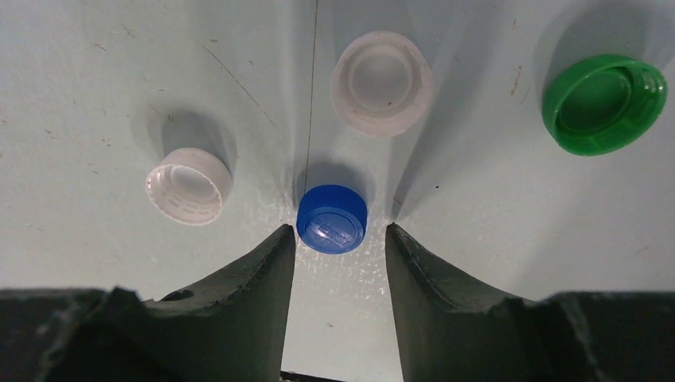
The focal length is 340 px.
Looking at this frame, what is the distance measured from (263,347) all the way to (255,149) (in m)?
0.074

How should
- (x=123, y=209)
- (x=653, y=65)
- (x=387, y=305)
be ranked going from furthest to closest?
(x=387, y=305)
(x=123, y=209)
(x=653, y=65)

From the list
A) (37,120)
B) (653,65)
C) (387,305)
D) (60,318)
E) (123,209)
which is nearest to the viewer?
(60,318)

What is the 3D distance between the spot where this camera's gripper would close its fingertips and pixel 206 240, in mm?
70

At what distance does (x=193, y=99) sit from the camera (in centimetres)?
12.6

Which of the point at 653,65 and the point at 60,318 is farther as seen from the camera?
the point at 653,65

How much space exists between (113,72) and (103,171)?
0.163 ft

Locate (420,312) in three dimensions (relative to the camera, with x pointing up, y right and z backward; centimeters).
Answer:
(-2.8, 1.8, -7.9)

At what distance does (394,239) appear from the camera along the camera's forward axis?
0.407 feet

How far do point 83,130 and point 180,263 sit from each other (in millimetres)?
80

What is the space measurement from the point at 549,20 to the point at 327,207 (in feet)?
0.312

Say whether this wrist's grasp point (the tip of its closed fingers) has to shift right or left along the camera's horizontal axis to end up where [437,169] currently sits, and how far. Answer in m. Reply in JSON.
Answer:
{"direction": "right", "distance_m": 0.039}

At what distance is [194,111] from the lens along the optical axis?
0.422 ft

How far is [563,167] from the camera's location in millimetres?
129

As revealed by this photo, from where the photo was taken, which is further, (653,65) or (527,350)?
(653,65)

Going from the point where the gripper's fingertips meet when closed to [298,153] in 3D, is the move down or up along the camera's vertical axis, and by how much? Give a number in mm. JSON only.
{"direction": "up", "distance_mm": 33}

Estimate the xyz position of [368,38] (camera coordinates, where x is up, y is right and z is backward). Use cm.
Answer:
(4.5, 0.8, -10.0)

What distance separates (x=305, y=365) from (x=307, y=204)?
0.153 meters

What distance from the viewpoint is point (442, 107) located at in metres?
0.119

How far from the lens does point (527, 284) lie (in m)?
0.170

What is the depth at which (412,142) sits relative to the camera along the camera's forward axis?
0.422 feet

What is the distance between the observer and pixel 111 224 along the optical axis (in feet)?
0.558

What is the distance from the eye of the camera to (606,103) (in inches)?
4.31

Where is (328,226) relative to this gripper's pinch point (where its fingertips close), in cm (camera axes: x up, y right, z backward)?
(0.4, -0.4, 1.0)

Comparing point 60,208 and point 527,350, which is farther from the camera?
point 60,208

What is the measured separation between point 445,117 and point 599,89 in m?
0.047

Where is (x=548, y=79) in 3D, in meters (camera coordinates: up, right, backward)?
(0.037, 0.068, -0.110)
